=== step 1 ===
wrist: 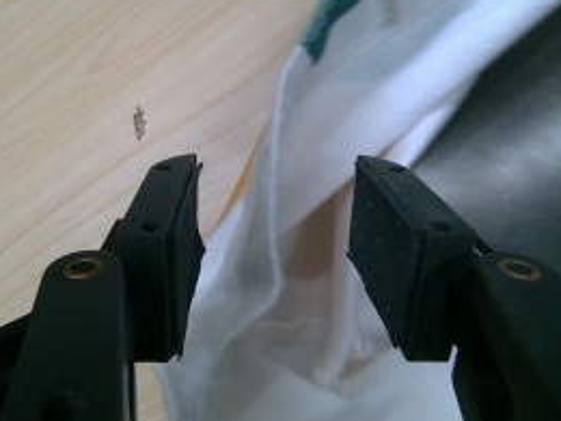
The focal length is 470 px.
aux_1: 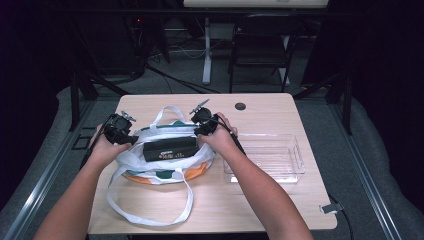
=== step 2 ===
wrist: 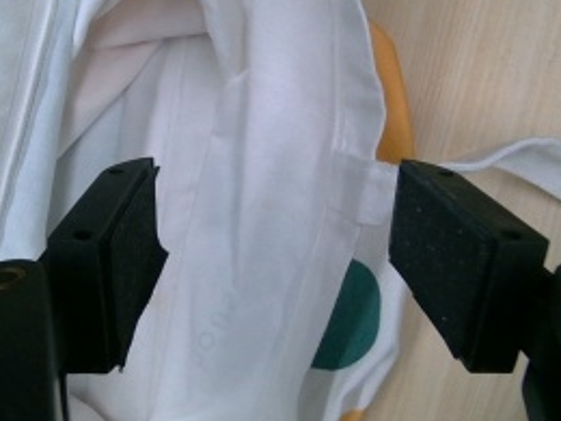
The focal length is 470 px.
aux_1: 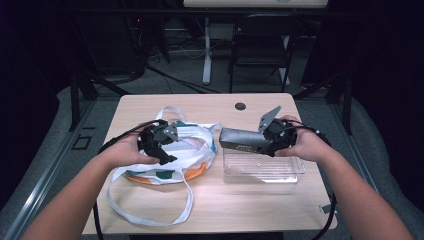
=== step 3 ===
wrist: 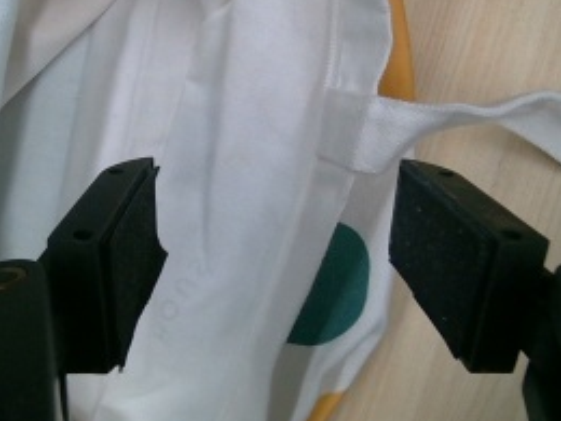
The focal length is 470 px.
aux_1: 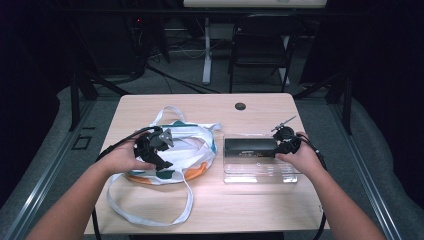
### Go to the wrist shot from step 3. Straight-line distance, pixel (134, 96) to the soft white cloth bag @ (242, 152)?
about 7.1cm

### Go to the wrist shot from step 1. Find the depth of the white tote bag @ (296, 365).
about 16.0cm

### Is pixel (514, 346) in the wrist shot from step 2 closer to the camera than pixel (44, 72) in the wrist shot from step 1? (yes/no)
yes

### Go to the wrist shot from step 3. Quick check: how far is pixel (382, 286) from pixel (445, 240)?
about 9.0cm

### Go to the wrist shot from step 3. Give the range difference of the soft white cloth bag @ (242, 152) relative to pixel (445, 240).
about 10.0cm

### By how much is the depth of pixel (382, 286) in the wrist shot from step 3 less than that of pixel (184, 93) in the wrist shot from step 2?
7.3cm

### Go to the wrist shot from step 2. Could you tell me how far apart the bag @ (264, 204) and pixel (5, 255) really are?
about 11.9cm

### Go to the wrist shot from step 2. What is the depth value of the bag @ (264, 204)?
about 21.8cm

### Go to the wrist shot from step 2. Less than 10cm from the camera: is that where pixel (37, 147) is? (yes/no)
no

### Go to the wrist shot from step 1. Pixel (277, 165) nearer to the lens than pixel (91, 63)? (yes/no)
yes

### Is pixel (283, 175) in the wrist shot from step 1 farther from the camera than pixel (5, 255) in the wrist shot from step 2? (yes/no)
no

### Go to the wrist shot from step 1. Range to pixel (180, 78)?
about 21.1cm

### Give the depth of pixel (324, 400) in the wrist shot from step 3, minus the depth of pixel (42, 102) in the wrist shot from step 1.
-3.0cm

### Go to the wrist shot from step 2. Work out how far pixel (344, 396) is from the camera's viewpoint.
about 20.1cm

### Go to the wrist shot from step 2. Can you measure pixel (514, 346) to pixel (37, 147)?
about 19.5cm

